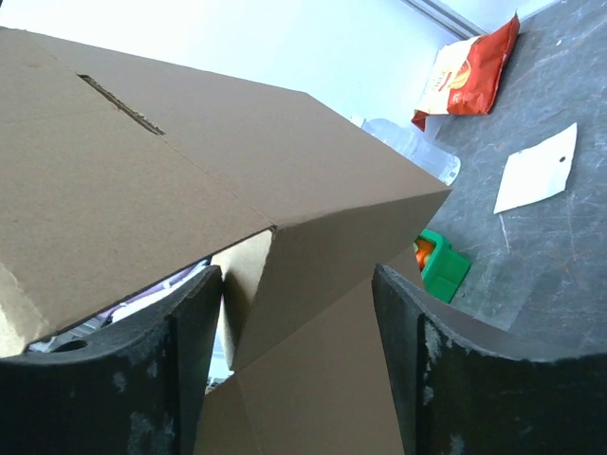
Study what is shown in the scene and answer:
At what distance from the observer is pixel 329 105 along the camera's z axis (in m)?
0.850

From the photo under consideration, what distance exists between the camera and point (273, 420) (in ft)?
0.558

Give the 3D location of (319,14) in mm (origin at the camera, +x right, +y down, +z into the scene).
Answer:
(38, -472, 814)

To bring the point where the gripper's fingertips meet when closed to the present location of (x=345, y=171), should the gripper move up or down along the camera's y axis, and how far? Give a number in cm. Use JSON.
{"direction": "up", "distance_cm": 5.0}

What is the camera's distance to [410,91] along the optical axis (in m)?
0.864

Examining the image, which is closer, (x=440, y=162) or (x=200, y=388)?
(x=200, y=388)

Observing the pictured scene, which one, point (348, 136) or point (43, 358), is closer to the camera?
point (43, 358)

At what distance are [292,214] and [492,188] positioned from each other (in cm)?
48.8

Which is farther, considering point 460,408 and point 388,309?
point 388,309

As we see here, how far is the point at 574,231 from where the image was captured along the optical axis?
0.372m

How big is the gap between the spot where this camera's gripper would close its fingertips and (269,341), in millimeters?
43

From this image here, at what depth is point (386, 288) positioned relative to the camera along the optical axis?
0.129 metres

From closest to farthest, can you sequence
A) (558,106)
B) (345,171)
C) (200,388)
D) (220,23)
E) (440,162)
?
(200,388) → (345,171) → (558,106) → (440,162) → (220,23)

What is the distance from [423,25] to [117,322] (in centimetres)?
94.9

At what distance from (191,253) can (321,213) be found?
2.45 inches

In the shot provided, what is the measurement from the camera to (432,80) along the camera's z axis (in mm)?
815

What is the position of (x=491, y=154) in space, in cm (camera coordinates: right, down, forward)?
(29.6, -11.6, 57.5)

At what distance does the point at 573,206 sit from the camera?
0.387m

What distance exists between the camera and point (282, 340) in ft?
0.610

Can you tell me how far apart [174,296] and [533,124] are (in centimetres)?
56.4

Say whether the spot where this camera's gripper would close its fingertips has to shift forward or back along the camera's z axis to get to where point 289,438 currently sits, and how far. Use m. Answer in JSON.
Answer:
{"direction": "forward", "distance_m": 0.025}

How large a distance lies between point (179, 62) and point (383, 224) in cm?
74.7

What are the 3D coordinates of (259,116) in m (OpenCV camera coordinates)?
(-0.026, -0.067, 0.223)

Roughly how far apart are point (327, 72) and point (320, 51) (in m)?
0.048

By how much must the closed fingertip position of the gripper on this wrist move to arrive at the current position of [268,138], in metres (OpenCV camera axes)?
(-0.015, -0.066, 0.047)

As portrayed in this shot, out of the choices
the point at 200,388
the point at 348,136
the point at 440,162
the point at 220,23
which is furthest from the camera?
the point at 220,23

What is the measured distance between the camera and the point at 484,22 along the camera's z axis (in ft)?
2.582
